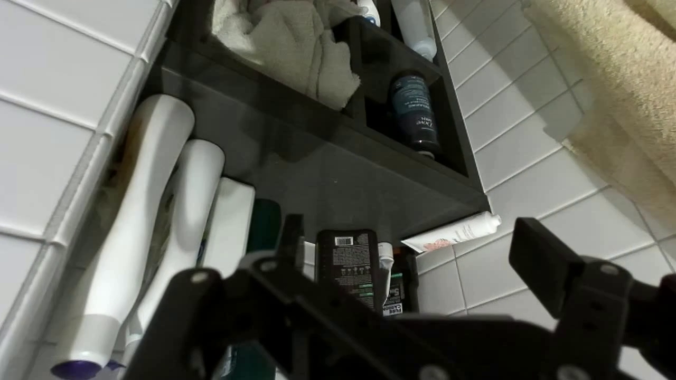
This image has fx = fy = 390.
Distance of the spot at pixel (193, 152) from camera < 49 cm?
yes
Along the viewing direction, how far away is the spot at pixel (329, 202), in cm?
47.8 cm
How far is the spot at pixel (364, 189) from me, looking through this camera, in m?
0.457 m
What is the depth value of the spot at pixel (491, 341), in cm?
8.8 cm
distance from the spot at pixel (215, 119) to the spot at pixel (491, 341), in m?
0.332 m
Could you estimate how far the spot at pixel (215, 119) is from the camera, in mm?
366 mm
